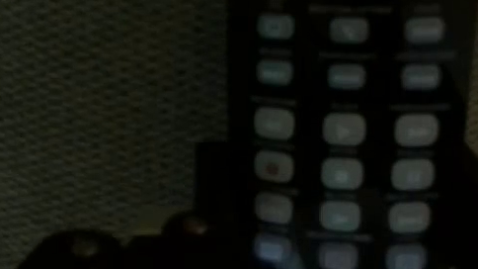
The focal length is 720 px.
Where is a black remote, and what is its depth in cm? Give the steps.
Location: (349, 101)
Opposite edges: (228, 103), (465, 118)
Apparent span = √((465 − 228)² + (118 − 103)²) = 237 px
Physical span ≈ 4.9 cm
Depth = focal length × physical span ÷ apparent span = 720 × 4.9 ÷ 237 = 14.9 cm
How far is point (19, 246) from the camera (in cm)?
21.4
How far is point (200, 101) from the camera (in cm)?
18.6
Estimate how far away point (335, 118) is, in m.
0.147
